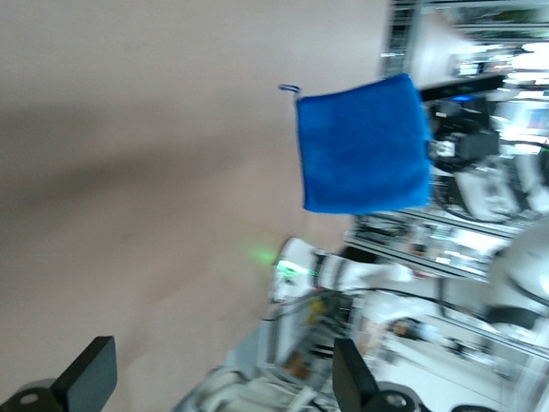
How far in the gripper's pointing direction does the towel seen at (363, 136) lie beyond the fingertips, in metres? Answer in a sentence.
Measured along the approach axis, the fingertips are short of the towel seen at (363, 136) by 0.297 m.
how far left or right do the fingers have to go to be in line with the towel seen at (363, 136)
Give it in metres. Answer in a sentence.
Relative to the jaws, the side-to-side position of the towel seen at (363, 136) is 0.151 m to the right.
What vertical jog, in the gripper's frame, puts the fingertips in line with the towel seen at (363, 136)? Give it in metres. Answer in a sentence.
In gripper coordinates, the vertical correction needed to align with the towel seen at (363, 136) is 0.140 m up.
